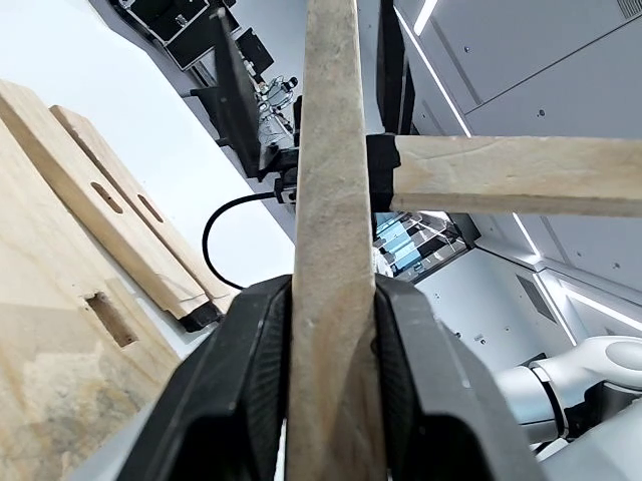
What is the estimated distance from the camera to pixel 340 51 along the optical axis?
0.401 feet

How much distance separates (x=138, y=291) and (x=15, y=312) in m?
0.11

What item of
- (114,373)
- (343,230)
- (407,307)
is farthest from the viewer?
(114,373)

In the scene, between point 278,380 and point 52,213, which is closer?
point 278,380

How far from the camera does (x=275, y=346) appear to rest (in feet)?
0.23

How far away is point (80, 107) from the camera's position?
0.33 metres

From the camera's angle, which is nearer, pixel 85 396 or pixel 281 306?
pixel 281 306

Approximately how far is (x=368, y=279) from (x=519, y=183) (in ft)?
0.27

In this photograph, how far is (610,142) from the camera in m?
0.13

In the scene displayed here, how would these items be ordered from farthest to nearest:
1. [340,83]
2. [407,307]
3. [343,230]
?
[340,83]
[343,230]
[407,307]

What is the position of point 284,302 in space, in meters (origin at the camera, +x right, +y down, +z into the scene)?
(-0.011, 0.011, 0.079)

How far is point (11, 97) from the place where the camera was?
222mm

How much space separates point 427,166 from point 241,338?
104 millimetres

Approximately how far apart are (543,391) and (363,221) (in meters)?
0.27

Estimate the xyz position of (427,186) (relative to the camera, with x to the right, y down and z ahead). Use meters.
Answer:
(0.040, -0.030, 0.122)

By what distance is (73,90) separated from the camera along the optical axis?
0.34 m

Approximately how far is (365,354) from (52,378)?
0.498ft

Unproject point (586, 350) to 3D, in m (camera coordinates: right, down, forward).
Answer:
(0.234, 0.080, 0.274)

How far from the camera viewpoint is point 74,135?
266 millimetres

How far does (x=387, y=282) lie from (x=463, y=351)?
0.03m

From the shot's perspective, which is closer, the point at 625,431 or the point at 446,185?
the point at 446,185

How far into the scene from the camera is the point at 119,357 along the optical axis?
172 millimetres

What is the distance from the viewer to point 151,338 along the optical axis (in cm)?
19.9
